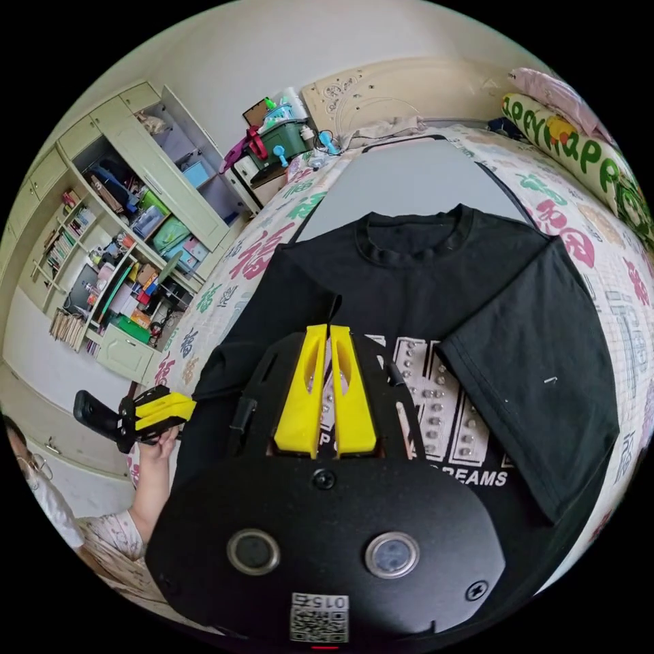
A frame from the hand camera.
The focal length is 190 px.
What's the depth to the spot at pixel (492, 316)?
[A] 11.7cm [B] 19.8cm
[B]
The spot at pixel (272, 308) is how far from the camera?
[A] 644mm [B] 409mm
[B]
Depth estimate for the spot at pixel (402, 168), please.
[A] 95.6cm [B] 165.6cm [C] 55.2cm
[C]
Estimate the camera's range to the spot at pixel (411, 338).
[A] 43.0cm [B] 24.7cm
[B]
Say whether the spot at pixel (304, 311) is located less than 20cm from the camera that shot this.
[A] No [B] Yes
[A]
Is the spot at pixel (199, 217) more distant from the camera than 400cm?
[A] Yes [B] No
[B]
